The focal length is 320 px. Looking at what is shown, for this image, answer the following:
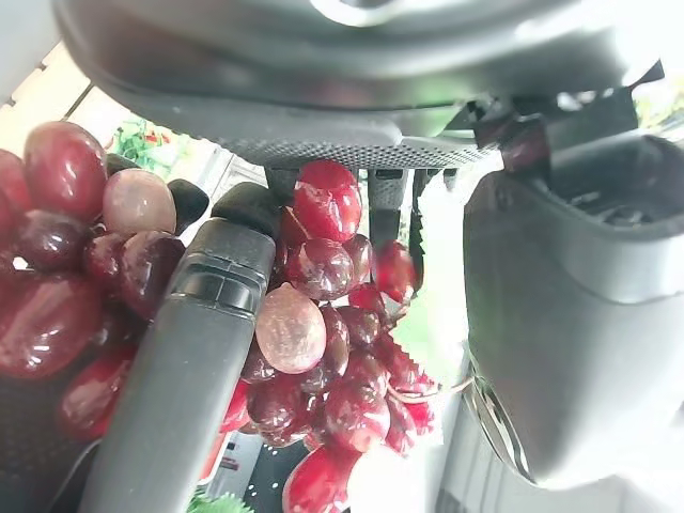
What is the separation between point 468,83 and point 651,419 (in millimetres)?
78

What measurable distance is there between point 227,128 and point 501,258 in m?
0.063

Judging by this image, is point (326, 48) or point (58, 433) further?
point (58, 433)

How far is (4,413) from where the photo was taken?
0.258 ft

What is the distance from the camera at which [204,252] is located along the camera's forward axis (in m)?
0.071

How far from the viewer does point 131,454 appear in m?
0.067

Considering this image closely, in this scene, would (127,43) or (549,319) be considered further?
(549,319)

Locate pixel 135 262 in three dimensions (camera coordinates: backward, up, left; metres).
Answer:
(-0.076, 0.001, 0.052)

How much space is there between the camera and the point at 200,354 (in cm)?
7.4

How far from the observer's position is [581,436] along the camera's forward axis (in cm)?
7.2

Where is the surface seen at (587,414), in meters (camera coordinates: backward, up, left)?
(-0.070, -0.032, -0.049)

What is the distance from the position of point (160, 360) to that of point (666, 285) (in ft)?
0.328

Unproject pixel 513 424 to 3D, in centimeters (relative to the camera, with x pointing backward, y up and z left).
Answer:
(-8.8, -4.3, -4.2)

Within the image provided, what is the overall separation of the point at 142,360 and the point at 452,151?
0.281 feet

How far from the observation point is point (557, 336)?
67 mm

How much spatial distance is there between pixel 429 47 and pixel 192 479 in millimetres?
96

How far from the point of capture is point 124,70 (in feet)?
0.165

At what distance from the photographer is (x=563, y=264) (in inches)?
2.38

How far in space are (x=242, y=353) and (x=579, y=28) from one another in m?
0.084

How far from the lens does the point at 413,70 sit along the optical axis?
49 millimetres

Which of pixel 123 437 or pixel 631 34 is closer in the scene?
pixel 631 34
